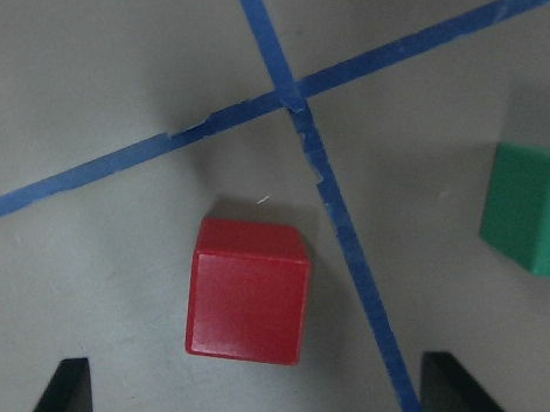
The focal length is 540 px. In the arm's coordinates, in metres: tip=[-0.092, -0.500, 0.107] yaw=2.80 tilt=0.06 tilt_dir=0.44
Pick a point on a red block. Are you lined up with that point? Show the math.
Red block: pixel (251, 265)
Spot straight below the gripper: (247, 286)
Error right in the picture ≈ 0.002 m
Error up in the picture ≈ 0.009 m
Picture right, in the arm's axes = (cos(yaw), sin(yaw)) = (cos(2.80), sin(2.80)) = (-0.942, 0.335)
Picture up, in the arm's axes = (-sin(yaw), cos(yaw)) = (-0.335, -0.942)
Move = error right * picture right + error up * picture up = 0.002 * (-0.942, 0.335) + 0.009 * (-0.335, -0.942) = (-0.005, -0.008) m
Target = tip + move = (-0.092, -0.500) + (-0.005, -0.008) = (-0.097, -0.508) m
Length of the move = sqrt((-0.005)^2 + (-0.008)^2) = 0.009 m
Lined up (within 0.02 m)? 0.009 < 0.02, so yes
